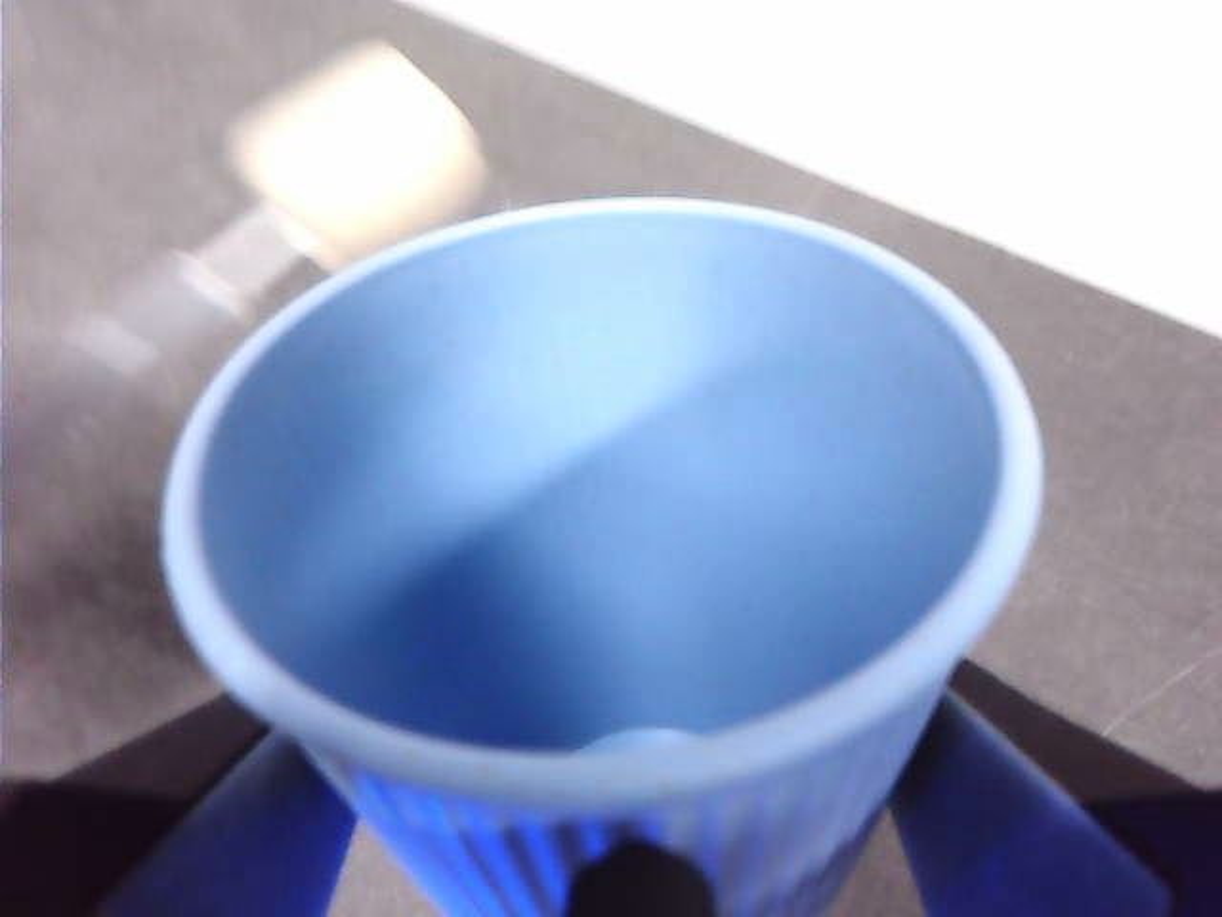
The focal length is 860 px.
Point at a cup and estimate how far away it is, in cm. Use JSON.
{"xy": [604, 524], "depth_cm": 13.2}
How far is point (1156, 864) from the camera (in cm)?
6.9
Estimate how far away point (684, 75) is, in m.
0.713
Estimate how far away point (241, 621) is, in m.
0.069
